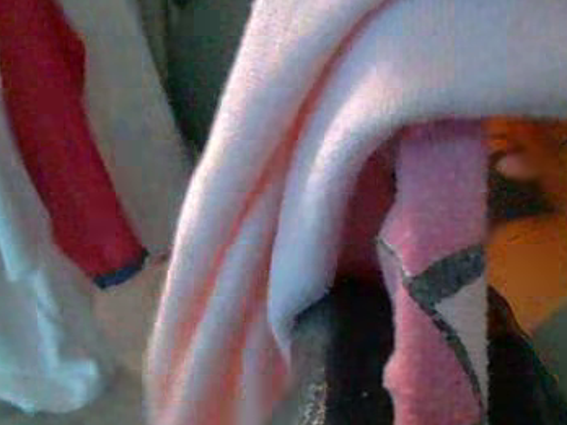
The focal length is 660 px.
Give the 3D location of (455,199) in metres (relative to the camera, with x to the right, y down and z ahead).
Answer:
(0.017, -0.001, 0.063)

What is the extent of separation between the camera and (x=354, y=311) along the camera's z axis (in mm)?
73

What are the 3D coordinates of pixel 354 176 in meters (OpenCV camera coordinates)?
(0.008, -0.004, 0.071)

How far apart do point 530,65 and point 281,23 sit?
0.03 metres

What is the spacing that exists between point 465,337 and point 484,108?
22mm

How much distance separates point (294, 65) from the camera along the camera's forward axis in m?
0.07

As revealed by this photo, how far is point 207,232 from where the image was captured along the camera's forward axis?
9.2 centimetres

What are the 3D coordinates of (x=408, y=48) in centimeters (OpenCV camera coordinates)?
(1.2, -1.6, 6.5)

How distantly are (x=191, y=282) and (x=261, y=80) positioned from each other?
35 mm

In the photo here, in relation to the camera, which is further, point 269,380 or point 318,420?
point 269,380

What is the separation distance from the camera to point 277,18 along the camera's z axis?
0.257 ft

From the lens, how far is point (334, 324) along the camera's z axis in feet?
0.23

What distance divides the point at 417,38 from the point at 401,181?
0.55 inches

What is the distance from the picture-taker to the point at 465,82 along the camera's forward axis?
0.06 meters

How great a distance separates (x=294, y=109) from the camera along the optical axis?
7.7cm

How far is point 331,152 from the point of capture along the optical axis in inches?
2.80

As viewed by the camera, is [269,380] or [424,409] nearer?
[424,409]

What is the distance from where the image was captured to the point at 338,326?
7.0 centimetres

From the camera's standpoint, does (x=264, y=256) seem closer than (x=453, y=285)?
No
